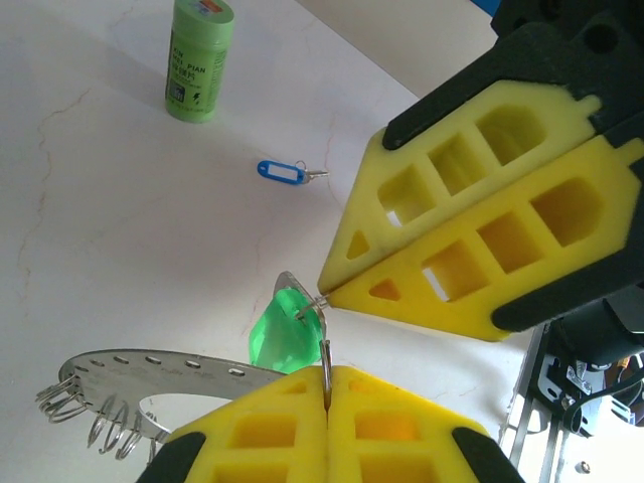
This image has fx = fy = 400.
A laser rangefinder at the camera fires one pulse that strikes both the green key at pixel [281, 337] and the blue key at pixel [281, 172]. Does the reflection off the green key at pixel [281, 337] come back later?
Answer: no
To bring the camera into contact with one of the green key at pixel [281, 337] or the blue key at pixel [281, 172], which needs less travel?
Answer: the green key
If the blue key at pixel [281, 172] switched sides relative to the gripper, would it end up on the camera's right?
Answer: yes
